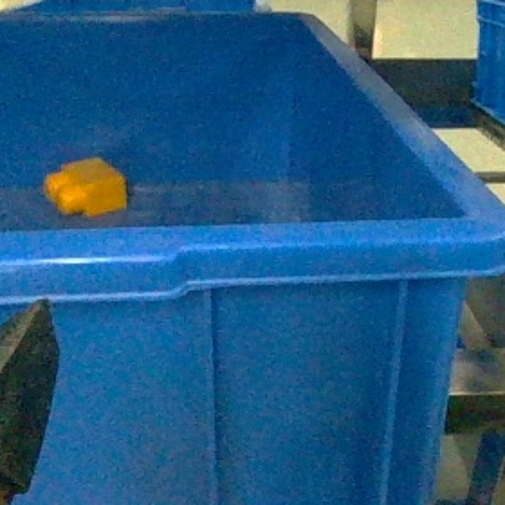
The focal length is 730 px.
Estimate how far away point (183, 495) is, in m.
0.268
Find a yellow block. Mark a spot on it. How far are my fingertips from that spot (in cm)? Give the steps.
Where the fingertips would meet: pixel (350, 339), depth ≈ 10.0 cm
Yellow block: pixel (87, 186), depth ≈ 63.3 cm
Forward = object depth - fingertip depth = 63.3 - 10.0 = 53.3 cm
Right of the fingertips ≈ -18.3 cm
Down from the fingertips ≈ -1.2 cm
Straight-line distance = √(forward² + right² + down²) = √(53.3² + (-18.3)² + (-1.2)²) = 56.4 cm
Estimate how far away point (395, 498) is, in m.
0.288
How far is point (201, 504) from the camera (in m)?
0.272
